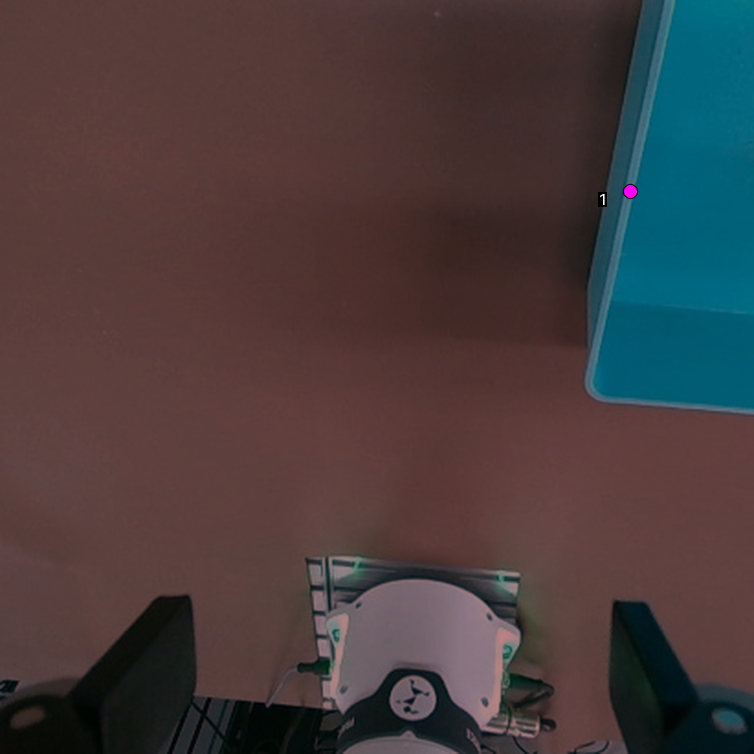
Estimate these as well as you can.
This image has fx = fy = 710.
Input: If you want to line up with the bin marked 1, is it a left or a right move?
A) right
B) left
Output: A) right
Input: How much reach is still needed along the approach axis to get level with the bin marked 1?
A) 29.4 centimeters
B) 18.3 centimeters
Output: B) 18.3 centimeters
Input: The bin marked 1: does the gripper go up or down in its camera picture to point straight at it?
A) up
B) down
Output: A) up
